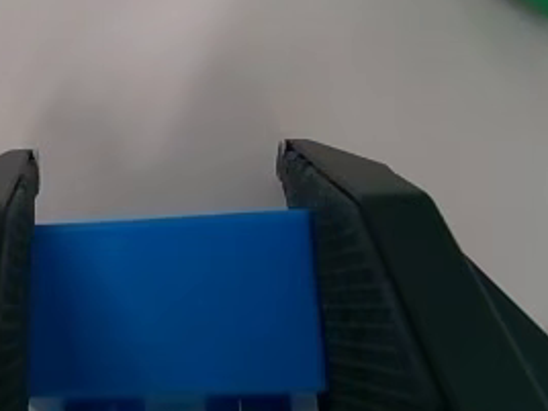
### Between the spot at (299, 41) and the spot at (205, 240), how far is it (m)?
Straight line: 0.049 meters.

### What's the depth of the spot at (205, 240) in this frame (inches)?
The depth is 3.4 inches.

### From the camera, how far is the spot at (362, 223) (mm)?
I'd say 77 millimeters.

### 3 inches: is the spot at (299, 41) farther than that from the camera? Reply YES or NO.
YES

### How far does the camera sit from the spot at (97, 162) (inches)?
It's 4.6 inches away.

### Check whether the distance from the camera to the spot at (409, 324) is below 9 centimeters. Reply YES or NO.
YES

